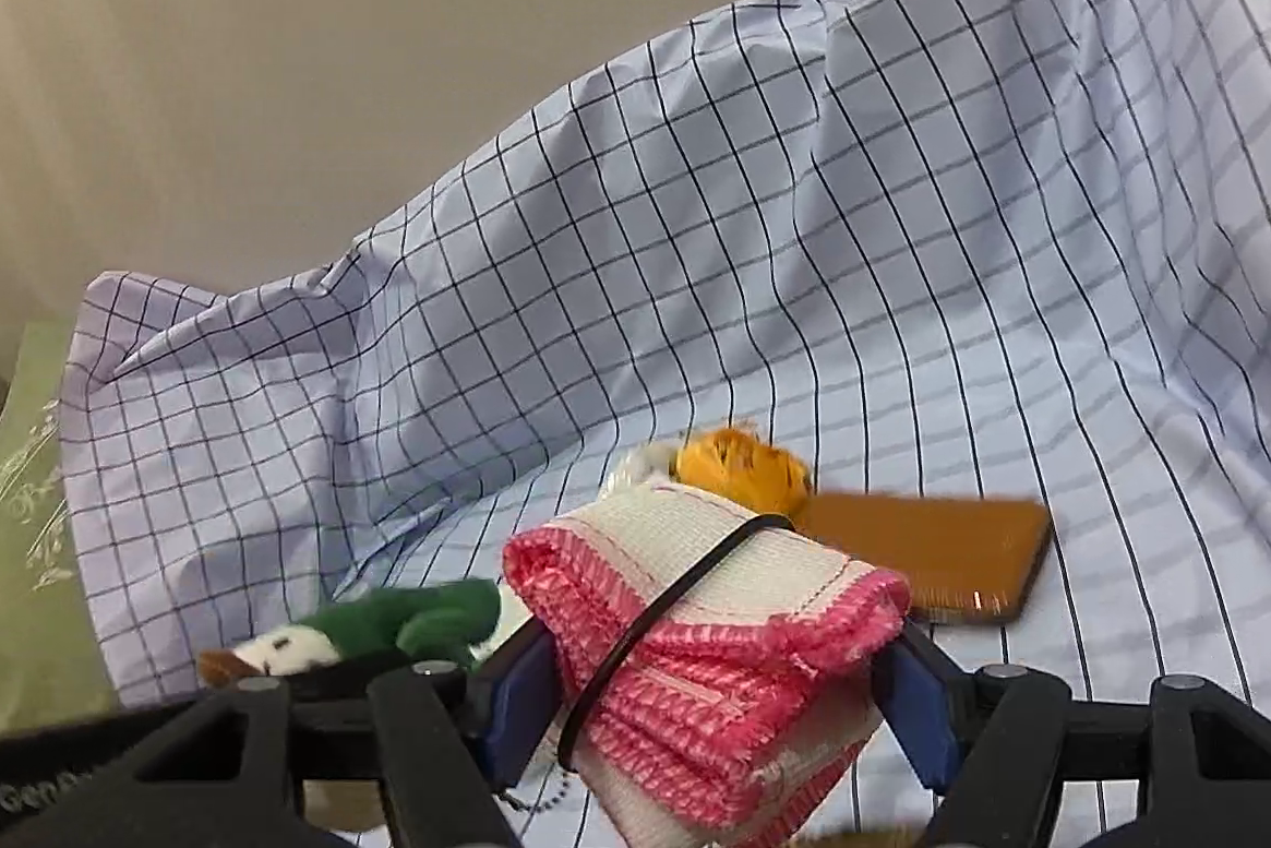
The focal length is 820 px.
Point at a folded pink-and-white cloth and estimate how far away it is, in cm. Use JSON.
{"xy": [724, 643], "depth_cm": 11.9}
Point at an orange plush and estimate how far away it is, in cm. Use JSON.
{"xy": [746, 467], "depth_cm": 46.0}
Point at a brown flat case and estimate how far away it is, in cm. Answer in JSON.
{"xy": [944, 557], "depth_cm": 38.6}
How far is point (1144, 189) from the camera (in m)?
0.420
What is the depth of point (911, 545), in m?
0.403
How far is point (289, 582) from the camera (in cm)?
56.0
